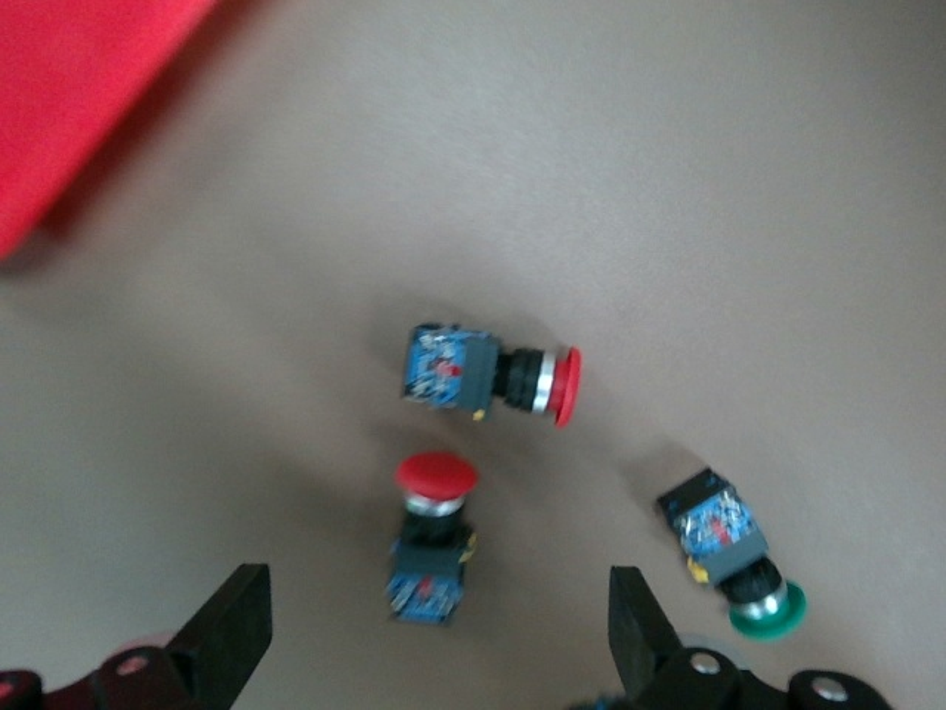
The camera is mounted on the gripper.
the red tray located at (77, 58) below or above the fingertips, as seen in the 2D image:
Above
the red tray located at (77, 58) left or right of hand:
Left
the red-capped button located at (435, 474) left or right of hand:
Left
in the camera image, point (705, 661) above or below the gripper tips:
Below
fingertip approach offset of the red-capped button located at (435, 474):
111mm
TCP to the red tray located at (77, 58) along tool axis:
112mm
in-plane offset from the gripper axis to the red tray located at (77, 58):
172mm to the left, then 191mm up
